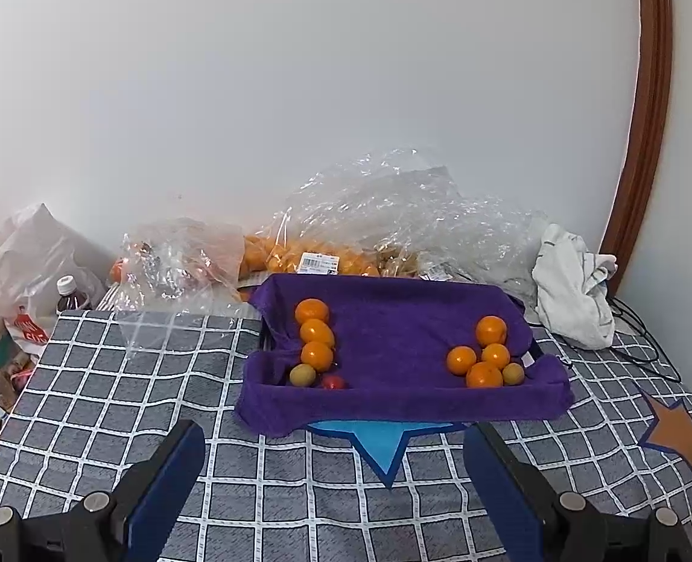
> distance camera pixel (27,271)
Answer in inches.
roughly 16.7 in
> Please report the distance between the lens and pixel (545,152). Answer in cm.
roughly 60.1 cm
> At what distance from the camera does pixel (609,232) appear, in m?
roughly 0.677 m
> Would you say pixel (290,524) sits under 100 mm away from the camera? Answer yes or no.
no
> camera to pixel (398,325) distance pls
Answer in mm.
roughly 466 mm
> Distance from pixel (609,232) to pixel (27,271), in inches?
roughly 44.0 in
